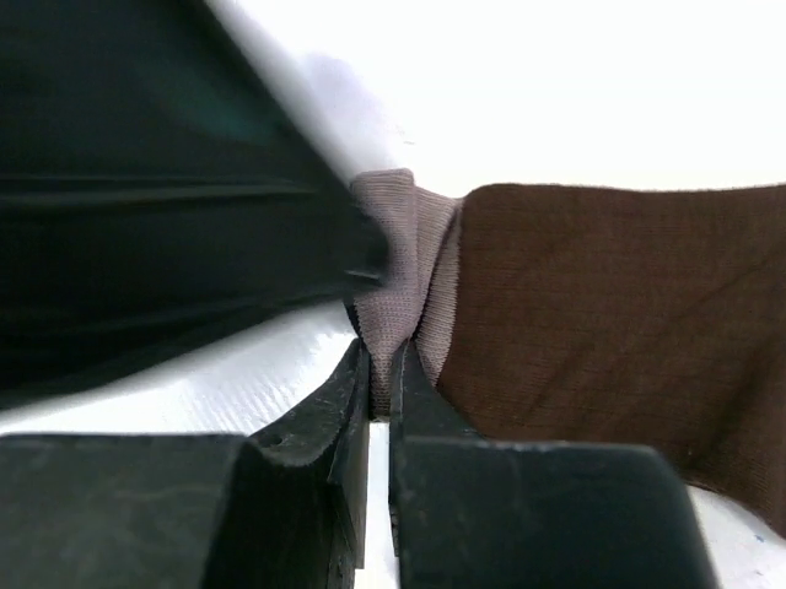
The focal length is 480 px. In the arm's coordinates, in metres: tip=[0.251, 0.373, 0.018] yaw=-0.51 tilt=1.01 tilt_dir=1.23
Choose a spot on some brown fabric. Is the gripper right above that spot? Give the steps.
Brown fabric: pixel (620, 313)
Where the gripper would land: (388, 351)
Error right in the image ~ 0.068 m
Error up in the image ~ 0.011 m
Image right, in the arm's axes = (cos(yaw), sin(yaw)) = (cos(-0.51), sin(-0.51)) = (0.873, -0.488)
Image up, in the arm's axes = (-sin(yaw), cos(yaw)) = (0.488, 0.873)
Move = error right * image right + error up * image up = 0.068 * (0.873, -0.488) + 0.011 * (0.488, 0.873) = (0.065, -0.024) m
New position = tip + move = (0.251, 0.373) + (0.065, -0.024) = (0.316, 0.349) m
Distance to move = sqrt(0.065**2 + (-0.024)**2) = 0.069 m
Lined up (within 0.02 m)? 0.069 >= 0.02, so no
